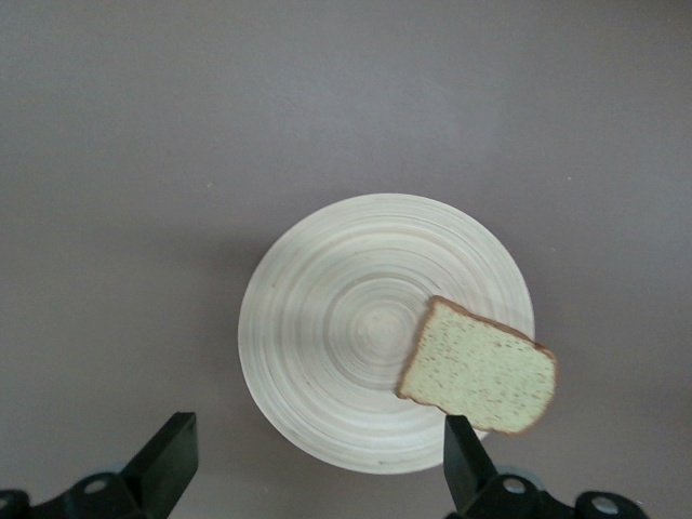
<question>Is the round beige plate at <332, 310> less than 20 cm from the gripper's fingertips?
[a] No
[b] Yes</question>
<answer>a</answer>
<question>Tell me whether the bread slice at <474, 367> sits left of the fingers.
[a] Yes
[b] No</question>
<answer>b</answer>
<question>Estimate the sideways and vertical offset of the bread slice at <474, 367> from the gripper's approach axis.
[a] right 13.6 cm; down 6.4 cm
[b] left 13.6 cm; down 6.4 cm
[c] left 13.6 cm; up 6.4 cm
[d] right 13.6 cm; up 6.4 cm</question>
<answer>a</answer>
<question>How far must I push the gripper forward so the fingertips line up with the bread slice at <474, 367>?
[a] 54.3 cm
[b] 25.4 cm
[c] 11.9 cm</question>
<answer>b</answer>
